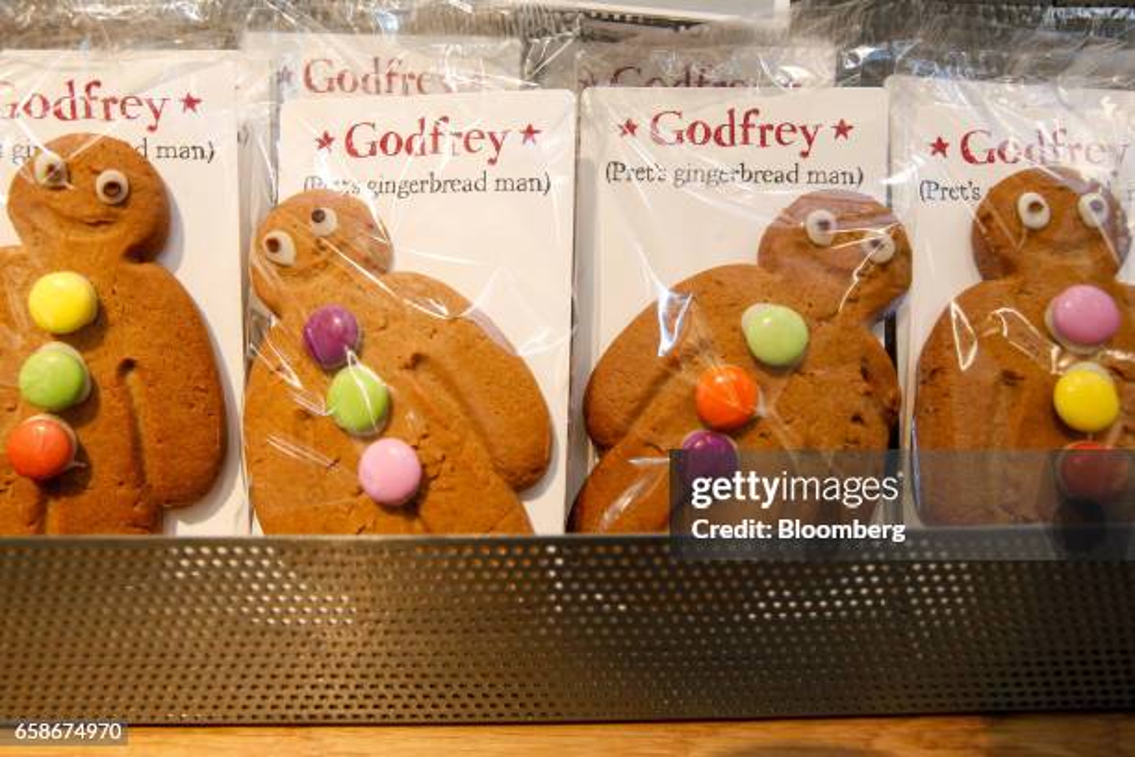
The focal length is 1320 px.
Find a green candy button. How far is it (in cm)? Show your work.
Location: (54, 377)
Edges: (21, 386), (86, 370)
Size in pixels = √((86 - 21)² + (386 - 370)²) = 67 px
Actual size ≈ 1.6 cm
Distance = focal length × actual size / size in pixels = 1320 × 1.6 / 67 = 31.5 cm
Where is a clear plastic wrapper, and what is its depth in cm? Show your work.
Location: (1017, 277)
Edges: (1013, 32), (1024, 522)
Size in pixels = √((1024 - 1013)² + (522 - 32)²) = 490 px
Actual size ≈ 12.2 cm
Distance = focal length × actual size / size in pixels = 1320 × 12.2 / 490 = 32.9 cm
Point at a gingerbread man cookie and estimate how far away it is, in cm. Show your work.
Location: (1030, 353)
Edges: (978, 520), (1078, 175)
Size in pixels = √((1078 - 978)² + (520 - 175)²) = 359 px
Actual size ≈ 8.8 cm
Distance = focal length × actual size / size in pixels = 1320 × 8.8 / 359 = 32.4 cm
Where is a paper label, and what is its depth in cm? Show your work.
Location: (466, 214)
Edges: (381, 99), (562, 526)
Size in pixels = √((562 - 381)² + (526 - 99)²) = 464 px
Actual size ≈ 11.8 cm
Distance = focal length × actual size / size in pixels = 1320 × 11.8 / 464 = 33.6 cm
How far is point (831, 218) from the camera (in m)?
0.332
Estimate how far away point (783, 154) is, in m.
0.345
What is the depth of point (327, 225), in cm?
32.7
